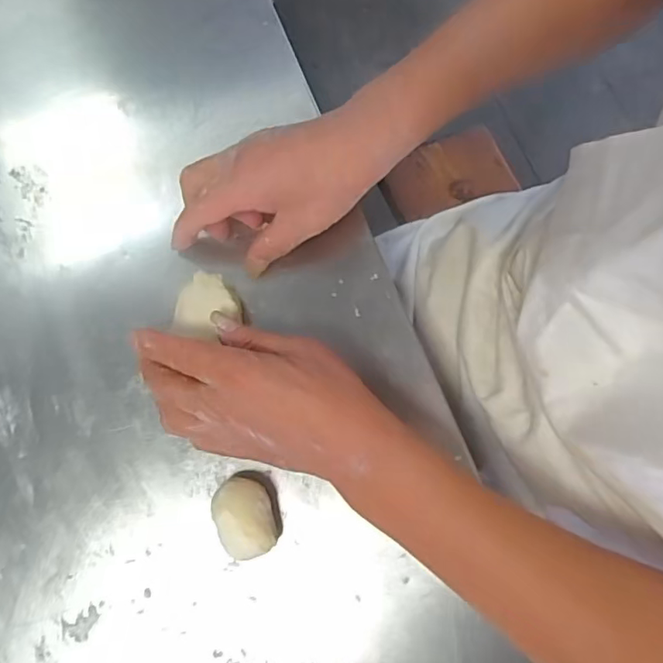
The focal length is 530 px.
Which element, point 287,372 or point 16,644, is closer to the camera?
point 287,372

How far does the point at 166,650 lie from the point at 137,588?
0.041 m

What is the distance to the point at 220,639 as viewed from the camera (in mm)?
355

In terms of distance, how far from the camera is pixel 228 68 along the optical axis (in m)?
0.429

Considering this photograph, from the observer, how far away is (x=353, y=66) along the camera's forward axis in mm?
1415

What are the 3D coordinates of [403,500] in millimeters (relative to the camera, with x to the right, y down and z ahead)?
(39, 90, 297)

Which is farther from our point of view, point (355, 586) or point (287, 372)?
point (355, 586)

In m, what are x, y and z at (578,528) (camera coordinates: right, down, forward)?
(0.163, 0.127, 0.362)

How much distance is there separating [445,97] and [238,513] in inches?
11.51

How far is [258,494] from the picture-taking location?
0.347 metres

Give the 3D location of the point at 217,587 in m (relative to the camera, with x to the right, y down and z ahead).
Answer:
(-0.074, 0.163, 0.359)

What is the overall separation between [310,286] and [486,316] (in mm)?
142

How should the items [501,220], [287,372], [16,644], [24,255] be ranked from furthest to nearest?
[501,220] → [24,255] → [16,644] → [287,372]

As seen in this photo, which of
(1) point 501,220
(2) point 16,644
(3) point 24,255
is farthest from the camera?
(1) point 501,220

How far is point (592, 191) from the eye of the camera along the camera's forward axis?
0.921ft

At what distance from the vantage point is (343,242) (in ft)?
1.320

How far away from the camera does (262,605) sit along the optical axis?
0.357 meters

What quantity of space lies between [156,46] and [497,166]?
0.387 m

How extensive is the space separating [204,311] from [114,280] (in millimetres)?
83

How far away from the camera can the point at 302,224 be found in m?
0.347

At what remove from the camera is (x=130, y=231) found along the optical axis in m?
0.404

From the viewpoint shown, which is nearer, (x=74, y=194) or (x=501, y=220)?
(x=74, y=194)

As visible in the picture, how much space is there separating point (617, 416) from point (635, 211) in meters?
0.106
